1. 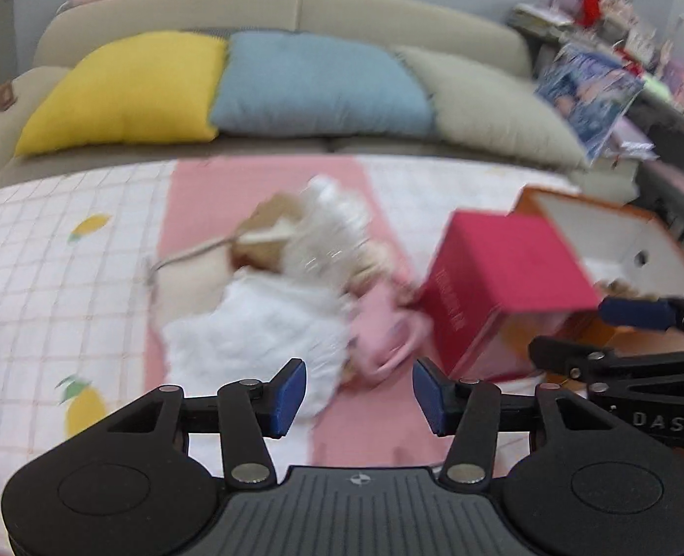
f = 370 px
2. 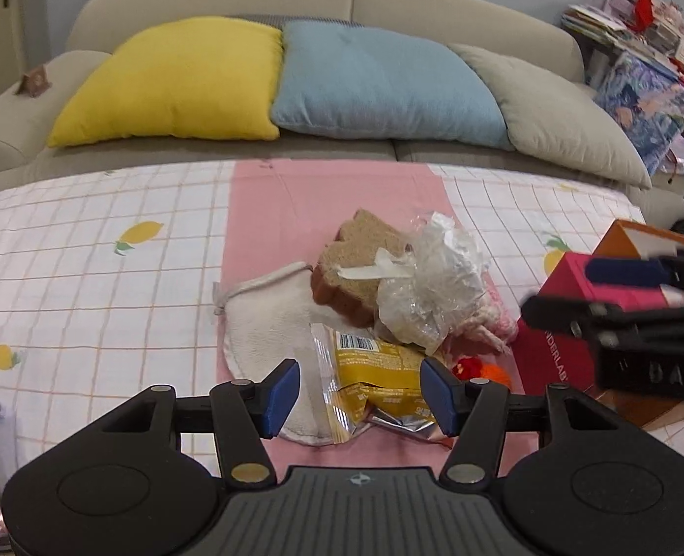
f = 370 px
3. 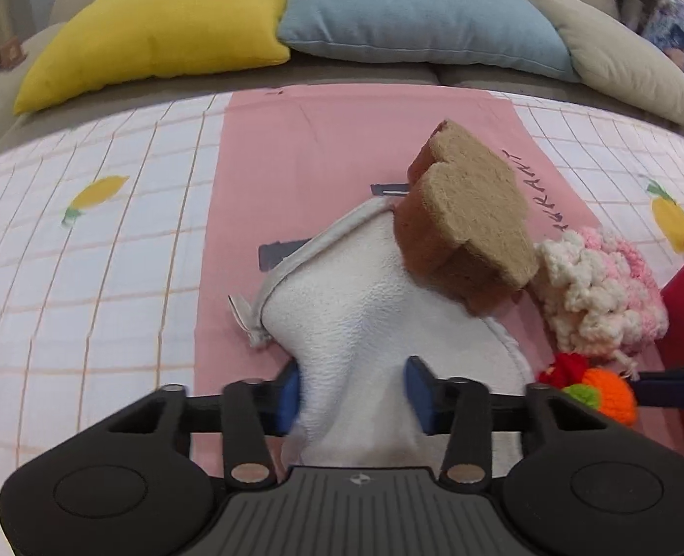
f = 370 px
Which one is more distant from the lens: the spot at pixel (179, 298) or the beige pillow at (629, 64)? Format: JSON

{"answer": "beige pillow at (629, 64)"}

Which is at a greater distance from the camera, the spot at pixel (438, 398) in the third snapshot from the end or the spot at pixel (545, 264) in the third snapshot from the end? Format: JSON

{"answer": "spot at pixel (545, 264) in the third snapshot from the end"}

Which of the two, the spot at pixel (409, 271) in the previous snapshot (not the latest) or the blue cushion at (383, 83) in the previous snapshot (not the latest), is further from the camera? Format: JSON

{"answer": "blue cushion at (383, 83) in the previous snapshot (not the latest)"}

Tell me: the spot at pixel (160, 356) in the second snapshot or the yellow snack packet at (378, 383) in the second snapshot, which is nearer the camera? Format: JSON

{"answer": "yellow snack packet at (378, 383) in the second snapshot"}

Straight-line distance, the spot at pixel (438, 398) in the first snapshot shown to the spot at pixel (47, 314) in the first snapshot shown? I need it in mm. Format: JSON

{"answer_mm": 403}

